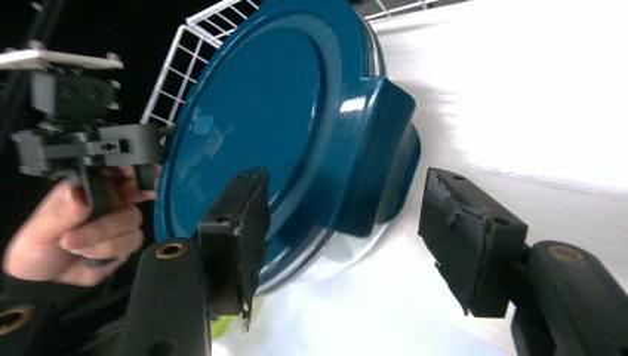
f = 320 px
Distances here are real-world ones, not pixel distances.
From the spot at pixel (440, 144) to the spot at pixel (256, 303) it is 35.3 centimeters.
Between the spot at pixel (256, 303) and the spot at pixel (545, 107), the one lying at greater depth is the spot at pixel (256, 303).
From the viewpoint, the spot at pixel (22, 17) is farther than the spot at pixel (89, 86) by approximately 67.1 centimeters.
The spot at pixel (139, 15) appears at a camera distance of 109.2 centimeters.
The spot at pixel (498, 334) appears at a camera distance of 27.7 centimeters.
